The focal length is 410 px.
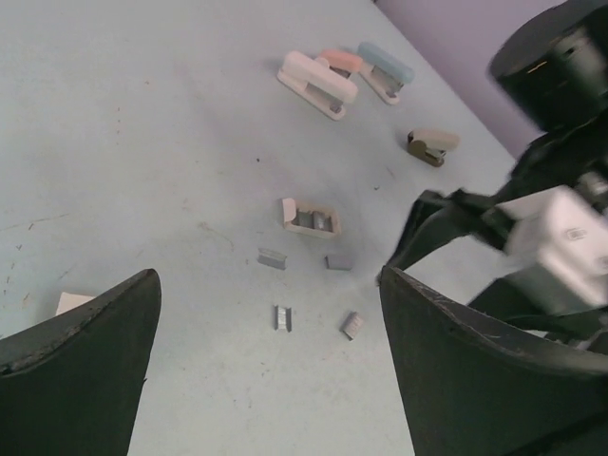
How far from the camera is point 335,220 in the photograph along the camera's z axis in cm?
43.5

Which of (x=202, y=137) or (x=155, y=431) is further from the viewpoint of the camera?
(x=202, y=137)

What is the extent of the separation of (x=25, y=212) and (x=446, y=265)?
1.432 feet

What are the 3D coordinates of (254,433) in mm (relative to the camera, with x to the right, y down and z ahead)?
(-37, 149, 293)

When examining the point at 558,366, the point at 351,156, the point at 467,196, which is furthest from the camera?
the point at 351,156

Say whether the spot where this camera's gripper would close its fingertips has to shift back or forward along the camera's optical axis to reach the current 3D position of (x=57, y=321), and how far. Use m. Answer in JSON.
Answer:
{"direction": "back", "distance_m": 0.057}

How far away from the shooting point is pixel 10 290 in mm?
266

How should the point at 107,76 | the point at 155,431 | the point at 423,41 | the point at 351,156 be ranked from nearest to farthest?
1. the point at 155,431
2. the point at 107,76
3. the point at 351,156
4. the point at 423,41

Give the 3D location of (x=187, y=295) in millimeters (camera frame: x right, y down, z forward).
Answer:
(-95, 55, 325)

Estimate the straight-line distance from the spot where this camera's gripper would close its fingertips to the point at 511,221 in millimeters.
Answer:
177

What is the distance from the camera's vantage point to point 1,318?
25.5 centimetres

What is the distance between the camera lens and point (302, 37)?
641 millimetres

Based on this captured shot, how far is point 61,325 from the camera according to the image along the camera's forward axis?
0.291ft

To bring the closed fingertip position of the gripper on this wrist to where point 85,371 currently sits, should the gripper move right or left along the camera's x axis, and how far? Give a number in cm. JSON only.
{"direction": "left", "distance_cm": 3.5}

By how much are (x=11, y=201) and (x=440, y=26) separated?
2.662 ft

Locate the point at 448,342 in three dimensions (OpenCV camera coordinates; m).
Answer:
(0.032, 0.025, 0.093)

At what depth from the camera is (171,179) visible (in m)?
0.380

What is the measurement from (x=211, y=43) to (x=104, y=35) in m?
0.134

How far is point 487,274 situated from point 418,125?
256mm

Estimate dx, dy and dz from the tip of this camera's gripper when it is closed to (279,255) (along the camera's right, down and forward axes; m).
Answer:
(-0.011, 0.008, 0.242)

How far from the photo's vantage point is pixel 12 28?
389 mm

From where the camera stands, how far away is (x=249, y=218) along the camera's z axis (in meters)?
0.398

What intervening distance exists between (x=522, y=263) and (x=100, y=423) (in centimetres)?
20.3

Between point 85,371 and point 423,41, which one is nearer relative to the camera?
point 85,371

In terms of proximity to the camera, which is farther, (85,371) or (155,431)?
(155,431)

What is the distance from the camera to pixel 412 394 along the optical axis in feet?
0.379

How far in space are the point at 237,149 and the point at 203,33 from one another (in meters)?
0.203
